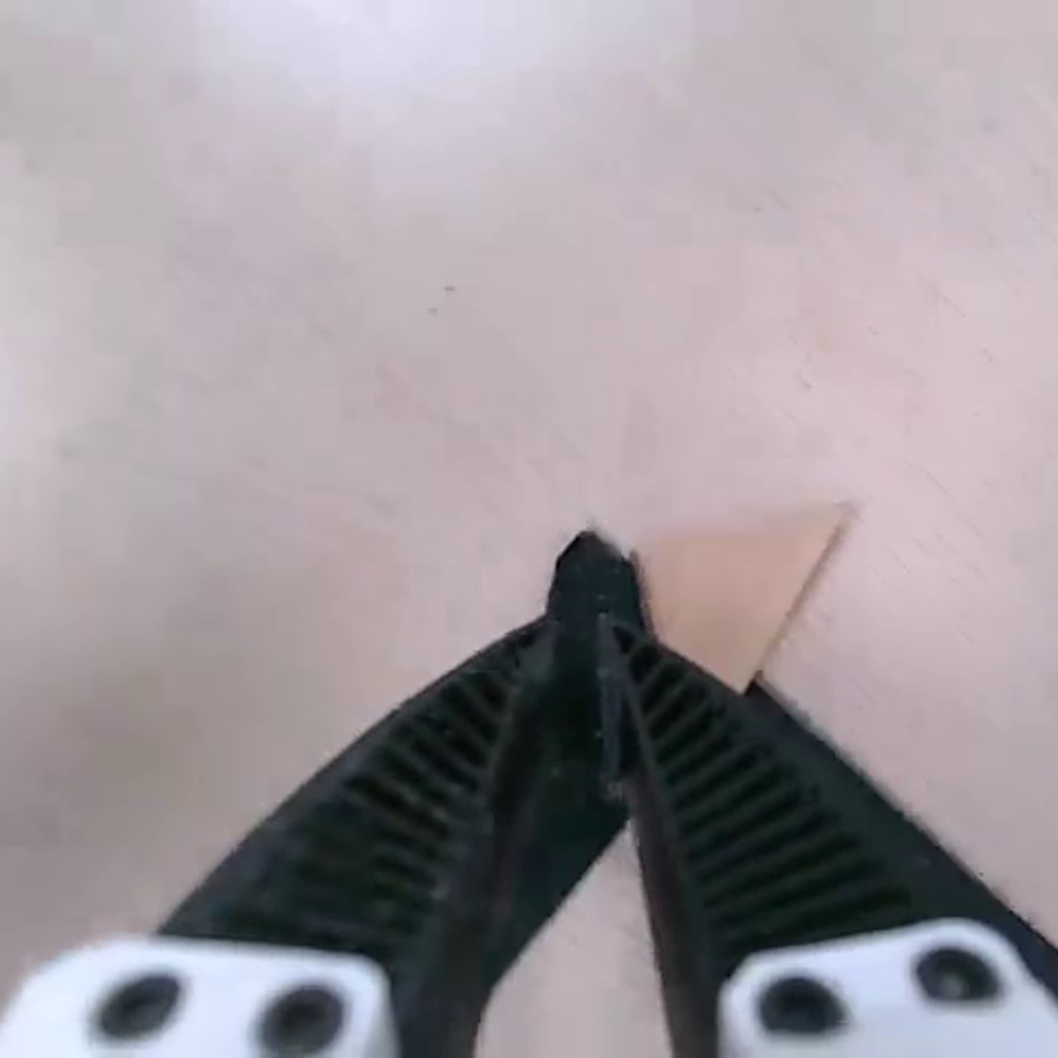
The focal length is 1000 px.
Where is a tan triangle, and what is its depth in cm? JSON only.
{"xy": [724, 594], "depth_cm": 16.3}
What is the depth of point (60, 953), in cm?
14.4
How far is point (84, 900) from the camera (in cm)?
14.5
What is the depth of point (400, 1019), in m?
0.075
